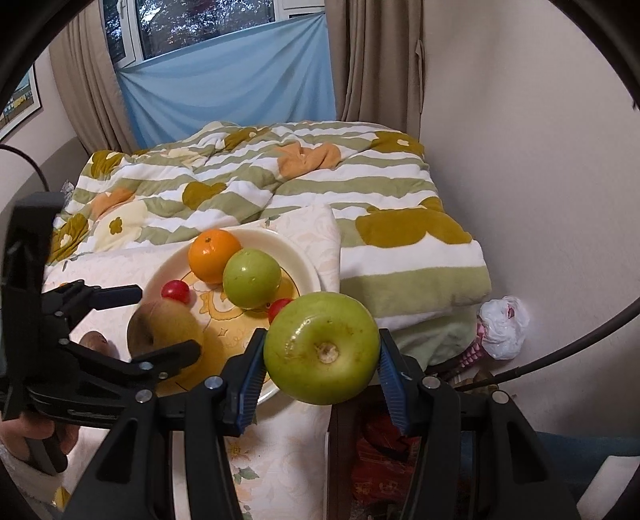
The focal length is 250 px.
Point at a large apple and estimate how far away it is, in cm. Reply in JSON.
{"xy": [323, 342], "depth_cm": 9.2}
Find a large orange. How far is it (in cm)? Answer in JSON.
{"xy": [212, 250], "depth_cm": 22.2}
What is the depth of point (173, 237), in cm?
51.4
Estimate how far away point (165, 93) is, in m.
0.962
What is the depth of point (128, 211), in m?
0.640
